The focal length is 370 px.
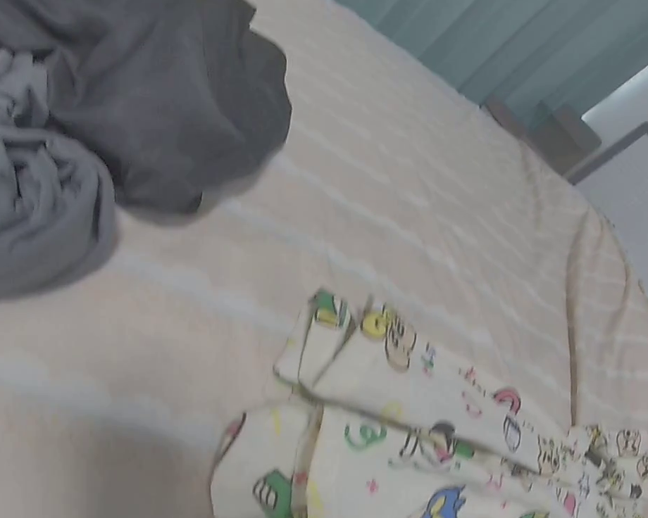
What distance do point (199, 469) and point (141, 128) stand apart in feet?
0.575

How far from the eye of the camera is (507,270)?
47.8 cm

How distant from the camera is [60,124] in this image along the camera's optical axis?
171mm

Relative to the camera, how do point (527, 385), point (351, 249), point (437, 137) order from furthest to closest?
point (437, 137) → point (527, 385) → point (351, 249)

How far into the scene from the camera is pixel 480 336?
0.333 m

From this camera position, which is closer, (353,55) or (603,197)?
(353,55)

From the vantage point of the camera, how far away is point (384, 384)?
0.187 m

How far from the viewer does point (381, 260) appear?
1.029ft

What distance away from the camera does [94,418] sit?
132 millimetres

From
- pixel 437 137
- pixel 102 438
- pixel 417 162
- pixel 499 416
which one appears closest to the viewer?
pixel 102 438

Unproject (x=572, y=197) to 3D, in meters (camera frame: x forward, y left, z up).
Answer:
(0.879, -0.649, 0.195)

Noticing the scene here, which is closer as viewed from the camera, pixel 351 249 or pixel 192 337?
pixel 192 337

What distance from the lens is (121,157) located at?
0.182 meters

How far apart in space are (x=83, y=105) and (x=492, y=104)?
1701 mm

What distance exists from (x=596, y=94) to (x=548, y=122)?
0.290 metres

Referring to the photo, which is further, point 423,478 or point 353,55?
point 353,55

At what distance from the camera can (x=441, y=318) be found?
0.313m

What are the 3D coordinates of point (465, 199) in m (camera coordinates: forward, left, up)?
(0.532, -0.205, 0.094)

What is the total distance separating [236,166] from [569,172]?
1.605 meters

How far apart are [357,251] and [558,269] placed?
0.534m

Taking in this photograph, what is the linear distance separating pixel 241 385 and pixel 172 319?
5.0cm

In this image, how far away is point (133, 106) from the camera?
184 millimetres

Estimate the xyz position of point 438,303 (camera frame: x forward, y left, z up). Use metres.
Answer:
(0.323, -0.103, -0.038)
